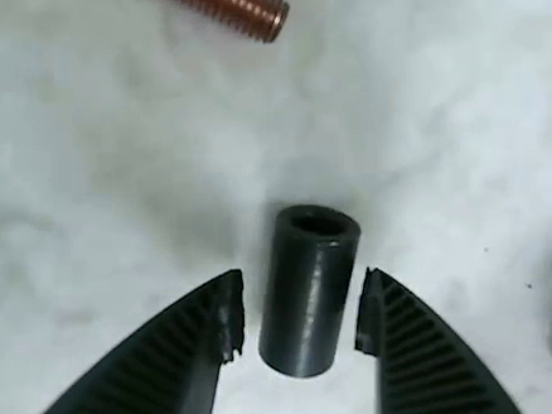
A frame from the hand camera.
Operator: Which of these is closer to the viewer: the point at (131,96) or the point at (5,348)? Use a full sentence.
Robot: In this photo, of the point at (131,96) and the point at (5,348), the one closer to the camera is the point at (131,96).
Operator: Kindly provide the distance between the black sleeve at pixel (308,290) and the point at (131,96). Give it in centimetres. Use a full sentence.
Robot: The Euclidean distance from the black sleeve at pixel (308,290) to the point at (131,96) measures 5.4 centimetres.
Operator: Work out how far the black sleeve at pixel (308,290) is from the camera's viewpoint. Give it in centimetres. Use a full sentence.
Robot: In camera coordinates, the black sleeve at pixel (308,290) has a depth of 12.1 centimetres.
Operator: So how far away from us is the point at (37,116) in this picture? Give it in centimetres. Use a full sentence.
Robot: From where the picture was taken, the point at (37,116) is about 11.8 centimetres away.
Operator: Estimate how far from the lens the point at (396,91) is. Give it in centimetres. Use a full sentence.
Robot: The distance from the camera to the point at (396,91) is 11.8 centimetres.
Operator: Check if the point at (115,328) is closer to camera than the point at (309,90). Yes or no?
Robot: no
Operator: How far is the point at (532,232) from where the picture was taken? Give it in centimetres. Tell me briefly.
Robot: The point at (532,232) is at a depth of 13.2 centimetres.
